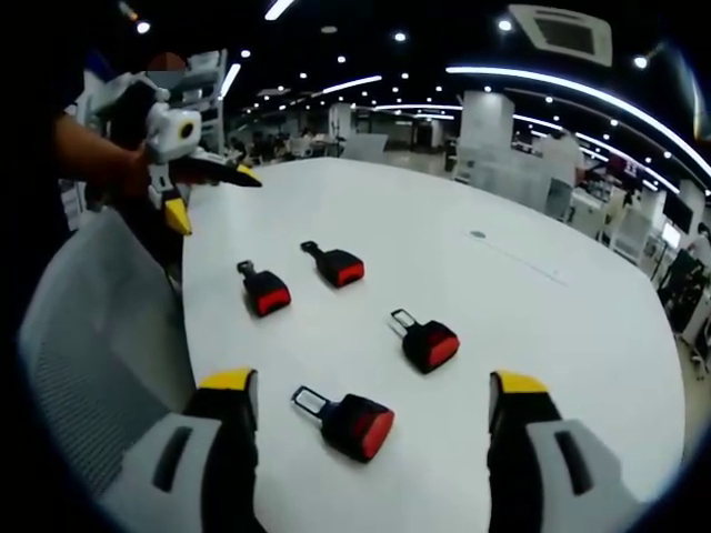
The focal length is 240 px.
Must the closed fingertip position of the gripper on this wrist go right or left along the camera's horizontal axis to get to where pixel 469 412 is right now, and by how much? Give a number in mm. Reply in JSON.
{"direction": "right", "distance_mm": 98}

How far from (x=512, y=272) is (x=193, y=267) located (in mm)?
621

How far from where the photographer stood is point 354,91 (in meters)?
4.84

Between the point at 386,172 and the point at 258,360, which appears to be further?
the point at 386,172

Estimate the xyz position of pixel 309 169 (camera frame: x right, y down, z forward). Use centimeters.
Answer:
(-31.6, -60.9, 127.3)

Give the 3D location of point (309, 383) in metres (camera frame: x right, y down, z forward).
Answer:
(-0.052, 0.109, 0.207)

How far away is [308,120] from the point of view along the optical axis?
518.4 centimetres

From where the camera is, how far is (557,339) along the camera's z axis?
0.792ft

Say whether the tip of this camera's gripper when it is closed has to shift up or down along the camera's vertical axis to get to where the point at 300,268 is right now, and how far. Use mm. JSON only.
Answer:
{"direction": "up", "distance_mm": 68}

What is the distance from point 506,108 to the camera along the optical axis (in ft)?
10.57

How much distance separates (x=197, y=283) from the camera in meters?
0.33

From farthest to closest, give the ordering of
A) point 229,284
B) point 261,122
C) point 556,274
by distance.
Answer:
point 261,122, point 556,274, point 229,284

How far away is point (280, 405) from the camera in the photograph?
0.18 meters

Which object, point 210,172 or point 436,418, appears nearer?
point 436,418

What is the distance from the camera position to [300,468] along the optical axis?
13.4cm

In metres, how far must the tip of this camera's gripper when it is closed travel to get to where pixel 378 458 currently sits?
0.09

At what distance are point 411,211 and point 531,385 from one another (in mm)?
605

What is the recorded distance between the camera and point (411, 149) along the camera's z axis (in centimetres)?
535.6

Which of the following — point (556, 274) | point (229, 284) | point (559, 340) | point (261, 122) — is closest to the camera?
point (559, 340)

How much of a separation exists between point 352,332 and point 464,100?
546.9cm

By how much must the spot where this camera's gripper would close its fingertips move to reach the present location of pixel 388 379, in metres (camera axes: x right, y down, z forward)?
(0.021, 0.045, 0.089)

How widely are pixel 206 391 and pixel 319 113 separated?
6707 millimetres

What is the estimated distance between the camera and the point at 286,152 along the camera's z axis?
4.97m

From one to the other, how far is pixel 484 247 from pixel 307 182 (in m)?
0.78

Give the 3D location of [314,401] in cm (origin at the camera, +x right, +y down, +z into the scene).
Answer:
(-4.4, 12.0, 19.0)

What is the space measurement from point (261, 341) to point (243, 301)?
0.285 feet

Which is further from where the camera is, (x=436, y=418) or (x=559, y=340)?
(x=559, y=340)
